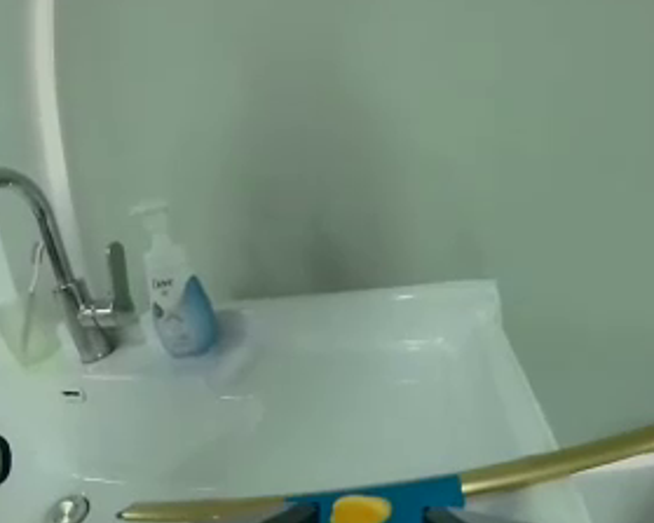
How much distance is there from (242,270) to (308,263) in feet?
0.371

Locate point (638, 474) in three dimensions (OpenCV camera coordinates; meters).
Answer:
(0.493, 0.318, 0.361)

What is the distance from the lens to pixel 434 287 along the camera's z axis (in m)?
0.359

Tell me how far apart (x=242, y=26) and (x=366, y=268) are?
1.320 feet

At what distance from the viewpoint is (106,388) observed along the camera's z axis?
0.395 meters

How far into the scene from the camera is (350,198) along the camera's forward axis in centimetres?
49.9

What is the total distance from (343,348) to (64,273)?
370mm

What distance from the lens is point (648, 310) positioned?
0.390 m

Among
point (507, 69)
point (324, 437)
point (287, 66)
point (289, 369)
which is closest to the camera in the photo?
point (324, 437)

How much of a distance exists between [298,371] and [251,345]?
0.077 meters

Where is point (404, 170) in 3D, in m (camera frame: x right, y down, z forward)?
(0.100, -0.124, 0.470)

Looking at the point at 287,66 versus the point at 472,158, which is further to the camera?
the point at 287,66

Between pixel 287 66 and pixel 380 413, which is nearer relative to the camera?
pixel 380 413

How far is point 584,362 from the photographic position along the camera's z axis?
1.417ft

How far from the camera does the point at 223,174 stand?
55.1cm

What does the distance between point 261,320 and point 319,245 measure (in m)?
0.163

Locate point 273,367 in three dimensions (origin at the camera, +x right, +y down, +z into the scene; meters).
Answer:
(-0.060, 0.111, 0.367)

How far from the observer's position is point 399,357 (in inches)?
13.38

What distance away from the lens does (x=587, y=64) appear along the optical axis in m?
0.370

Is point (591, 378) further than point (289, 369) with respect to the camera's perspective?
Yes

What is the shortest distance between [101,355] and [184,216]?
0.828ft

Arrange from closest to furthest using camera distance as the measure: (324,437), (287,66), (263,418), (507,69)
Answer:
(324,437)
(263,418)
(507,69)
(287,66)

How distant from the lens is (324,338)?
38.6 centimetres
